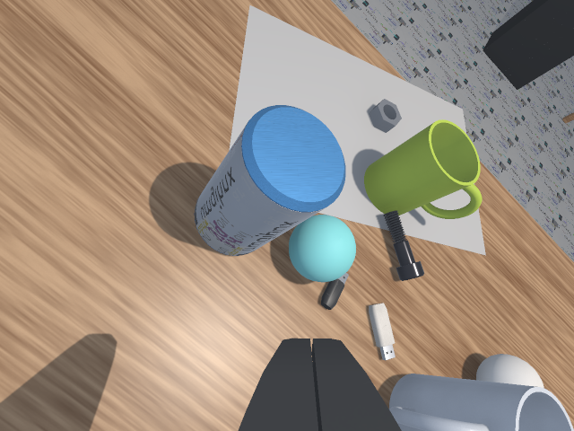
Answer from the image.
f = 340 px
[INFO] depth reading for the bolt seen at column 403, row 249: 35 centimeters.
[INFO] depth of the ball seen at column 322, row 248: 26 centimeters.
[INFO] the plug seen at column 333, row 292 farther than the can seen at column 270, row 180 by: 13 centimeters.
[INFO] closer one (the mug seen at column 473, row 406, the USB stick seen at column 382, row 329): The mug.
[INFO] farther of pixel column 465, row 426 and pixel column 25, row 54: Pixel column 25, row 54.
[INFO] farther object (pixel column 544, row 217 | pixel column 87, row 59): Pixel column 544, row 217.
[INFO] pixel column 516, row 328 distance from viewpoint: 42 centimeters.
